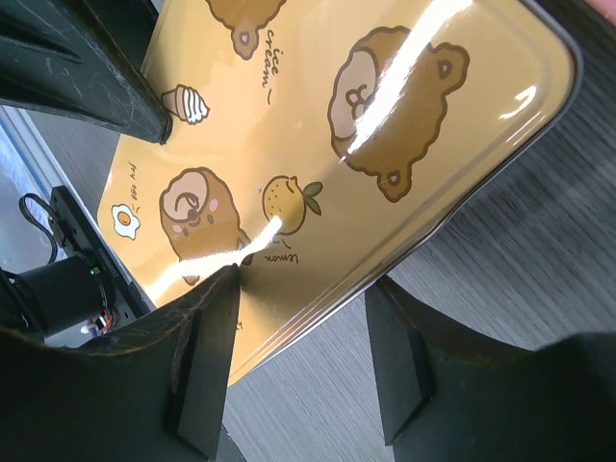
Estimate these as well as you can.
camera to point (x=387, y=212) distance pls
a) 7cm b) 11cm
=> b
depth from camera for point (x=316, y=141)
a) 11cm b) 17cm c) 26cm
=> a
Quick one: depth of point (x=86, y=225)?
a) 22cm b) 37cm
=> b
